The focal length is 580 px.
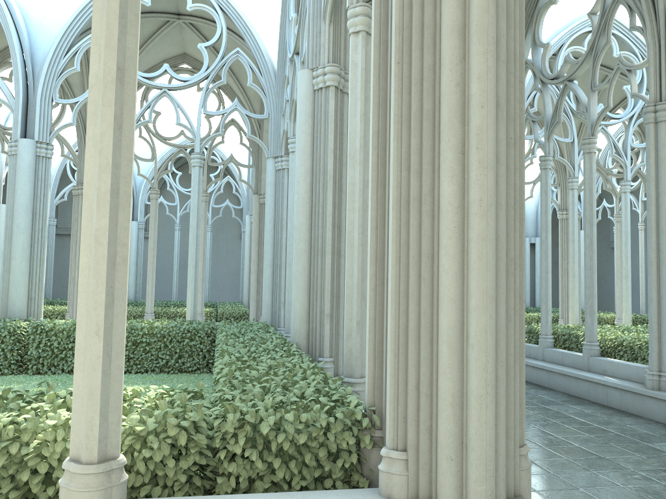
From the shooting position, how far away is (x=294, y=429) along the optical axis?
3071mm

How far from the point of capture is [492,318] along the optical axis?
255 centimetres

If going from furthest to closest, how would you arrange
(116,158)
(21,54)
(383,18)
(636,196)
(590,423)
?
(636,196) → (21,54) → (590,423) → (383,18) → (116,158)

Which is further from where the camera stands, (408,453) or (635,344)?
(635,344)

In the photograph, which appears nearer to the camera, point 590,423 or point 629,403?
point 590,423

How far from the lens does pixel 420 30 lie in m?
2.81

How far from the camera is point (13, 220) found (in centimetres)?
1006

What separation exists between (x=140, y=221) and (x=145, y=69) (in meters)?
9.22

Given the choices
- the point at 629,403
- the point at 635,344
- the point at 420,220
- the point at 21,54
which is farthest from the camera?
the point at 21,54

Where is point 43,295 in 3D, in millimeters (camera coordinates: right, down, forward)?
(-5181, 820, 10313)

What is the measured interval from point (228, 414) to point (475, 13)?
2270 millimetres

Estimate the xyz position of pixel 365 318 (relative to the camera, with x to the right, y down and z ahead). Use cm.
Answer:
(28, 60, 498)

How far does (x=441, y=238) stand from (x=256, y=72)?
9.42 m

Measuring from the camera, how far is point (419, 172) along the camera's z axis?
2759 millimetres

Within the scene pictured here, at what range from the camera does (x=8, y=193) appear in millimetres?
10289

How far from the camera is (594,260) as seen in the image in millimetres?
9080

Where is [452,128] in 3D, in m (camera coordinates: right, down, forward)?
(0.56, -0.56, 2.67)

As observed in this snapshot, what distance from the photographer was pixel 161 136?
15.4m

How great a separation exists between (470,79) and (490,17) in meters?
0.29

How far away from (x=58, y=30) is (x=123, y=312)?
1067 cm

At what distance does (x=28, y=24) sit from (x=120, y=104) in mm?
10542

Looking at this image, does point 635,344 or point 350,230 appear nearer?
point 350,230

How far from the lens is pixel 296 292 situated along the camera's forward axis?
21.3 ft
